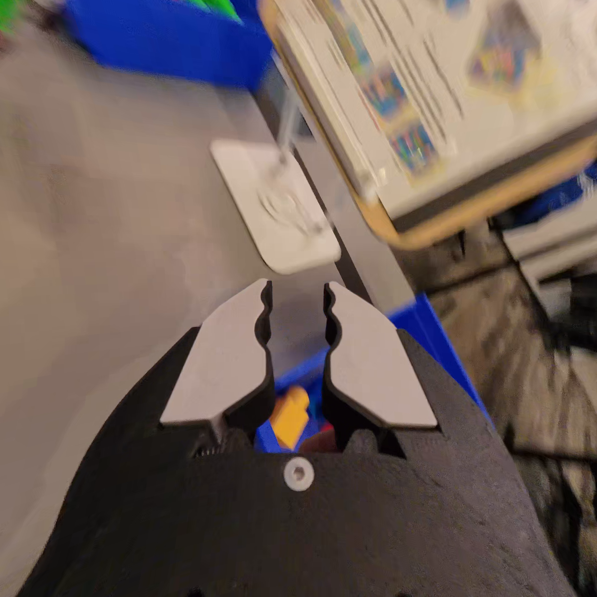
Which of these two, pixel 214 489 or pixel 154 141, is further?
pixel 154 141

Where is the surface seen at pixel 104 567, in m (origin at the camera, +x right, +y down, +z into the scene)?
(-0.030, 0.042, 0.039)

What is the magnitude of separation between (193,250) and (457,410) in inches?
12.42

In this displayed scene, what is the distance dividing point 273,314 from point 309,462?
0.965ft

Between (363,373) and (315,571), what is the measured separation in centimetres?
4.6

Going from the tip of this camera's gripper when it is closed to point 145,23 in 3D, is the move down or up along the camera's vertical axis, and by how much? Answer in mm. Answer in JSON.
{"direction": "up", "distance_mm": 333}

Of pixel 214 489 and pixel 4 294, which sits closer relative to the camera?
pixel 214 489

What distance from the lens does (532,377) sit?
266.8cm

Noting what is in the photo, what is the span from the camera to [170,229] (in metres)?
0.307

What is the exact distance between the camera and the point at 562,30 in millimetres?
237

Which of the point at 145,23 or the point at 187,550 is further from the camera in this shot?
the point at 145,23

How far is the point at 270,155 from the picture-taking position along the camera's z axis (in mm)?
446

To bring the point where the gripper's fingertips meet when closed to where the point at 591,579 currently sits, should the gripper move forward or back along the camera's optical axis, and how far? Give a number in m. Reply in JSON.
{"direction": "forward", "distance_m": 1.783}

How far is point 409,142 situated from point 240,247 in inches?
9.24

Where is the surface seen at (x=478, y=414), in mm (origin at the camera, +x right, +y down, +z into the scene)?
(47, 30, 66)

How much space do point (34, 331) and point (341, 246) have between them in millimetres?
422

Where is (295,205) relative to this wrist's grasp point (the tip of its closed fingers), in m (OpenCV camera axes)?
(-0.006, -0.151, 0.280)

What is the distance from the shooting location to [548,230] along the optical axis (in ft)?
10.511

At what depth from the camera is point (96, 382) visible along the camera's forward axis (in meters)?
0.223

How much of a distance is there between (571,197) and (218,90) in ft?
9.559

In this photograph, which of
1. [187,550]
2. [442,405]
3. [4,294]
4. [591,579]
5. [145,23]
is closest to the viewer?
[187,550]

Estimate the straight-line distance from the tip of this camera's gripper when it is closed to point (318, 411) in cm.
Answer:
24.3

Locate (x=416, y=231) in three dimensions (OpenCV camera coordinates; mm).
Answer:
(120, -68, 254)

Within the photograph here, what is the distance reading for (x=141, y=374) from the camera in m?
0.242

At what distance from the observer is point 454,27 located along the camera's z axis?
0.813 ft

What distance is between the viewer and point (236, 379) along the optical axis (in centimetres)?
7.4

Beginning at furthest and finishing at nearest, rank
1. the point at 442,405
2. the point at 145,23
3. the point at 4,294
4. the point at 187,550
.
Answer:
the point at 145,23, the point at 4,294, the point at 442,405, the point at 187,550
